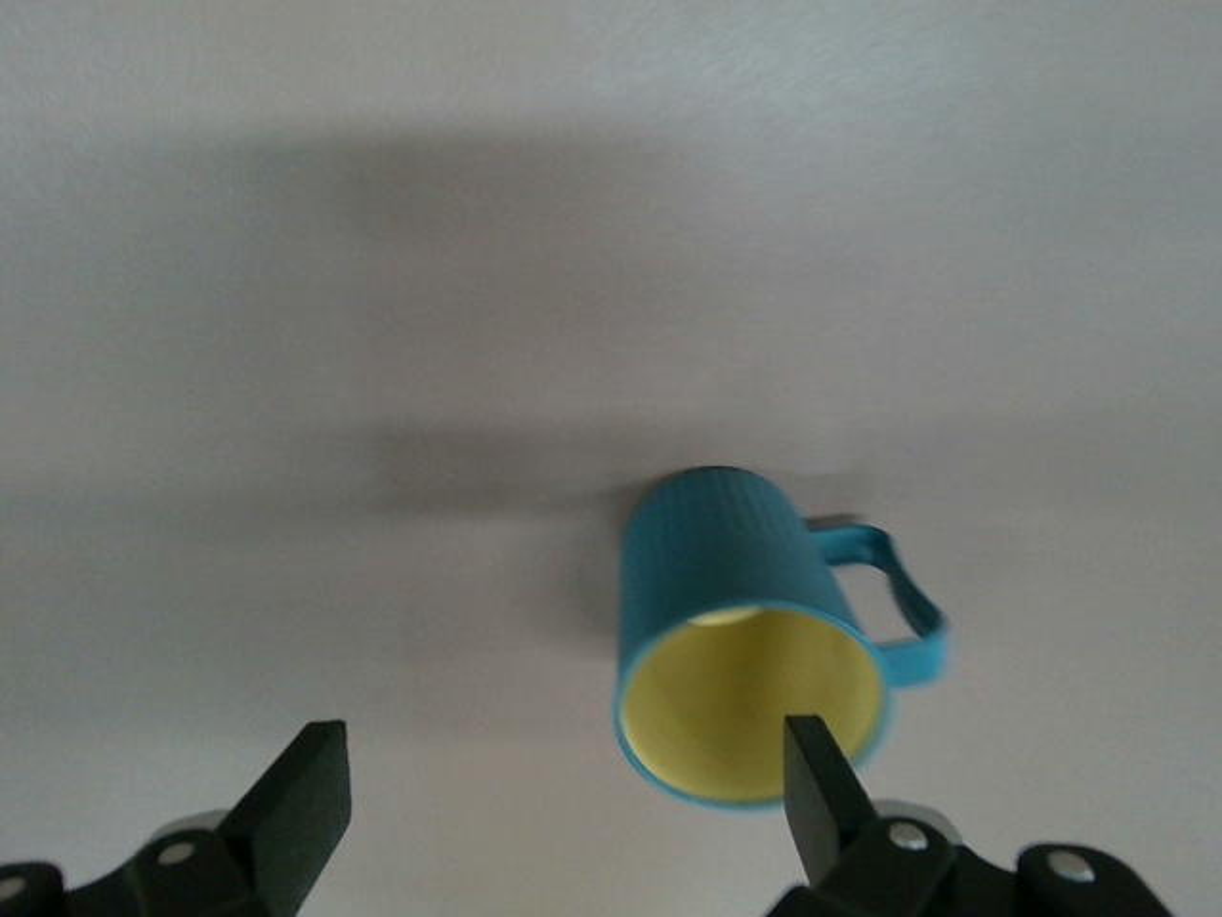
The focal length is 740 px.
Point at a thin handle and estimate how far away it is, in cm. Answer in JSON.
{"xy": [913, 660], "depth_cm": 23.1}
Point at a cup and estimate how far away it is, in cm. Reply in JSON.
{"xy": [739, 631], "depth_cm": 30.2}
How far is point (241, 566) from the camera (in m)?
0.306
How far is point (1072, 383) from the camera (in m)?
0.274
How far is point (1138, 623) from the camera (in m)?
0.318
